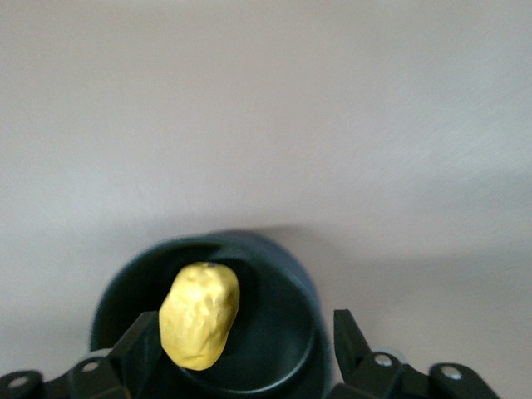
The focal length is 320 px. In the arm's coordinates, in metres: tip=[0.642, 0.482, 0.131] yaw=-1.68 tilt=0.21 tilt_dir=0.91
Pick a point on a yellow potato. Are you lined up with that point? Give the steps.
Yellow potato: pixel (198, 309)
Spot straight below the gripper: (276, 270)
Offset right in the picture ~ -0.050 m
Offset up in the picture ~ -0.019 m
Picture right, in the arm's axes = (cos(yaw), sin(yaw)) = (cos(-1.68), sin(-1.68)) = (-0.109, -0.994)
Picture up, in the arm's axes = (-sin(yaw), cos(yaw)) = (0.994, -0.109)
Move = offset right * picture right + offset up * picture up = -0.050 * (-0.109, -0.994) + (-0.019) * (0.994, -0.109) = (-0.013, 0.052) m
Target = tip + move = (0.642, 0.482) + (-0.013, 0.052) = (0.629, 0.534) m
Length of the move = sqrt((-0.013)**2 + 0.052**2) = 0.054 m
Lined up (within 0.02 m)? 0.054 >= 0.02, so no
